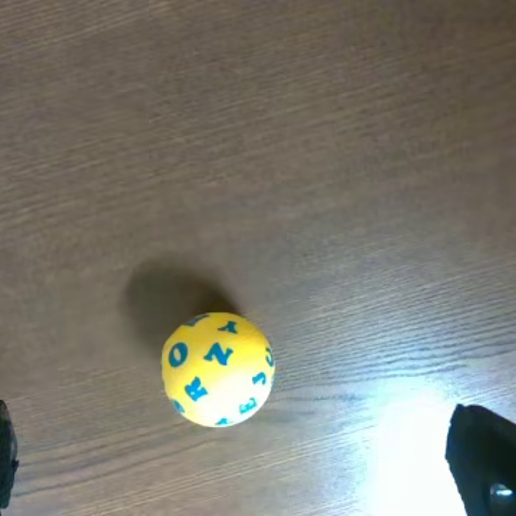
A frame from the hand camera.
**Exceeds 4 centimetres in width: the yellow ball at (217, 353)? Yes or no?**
yes

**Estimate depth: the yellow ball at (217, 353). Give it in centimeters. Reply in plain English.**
Measured from the camera, the yellow ball at (217, 353) is 24.8 centimetres away.

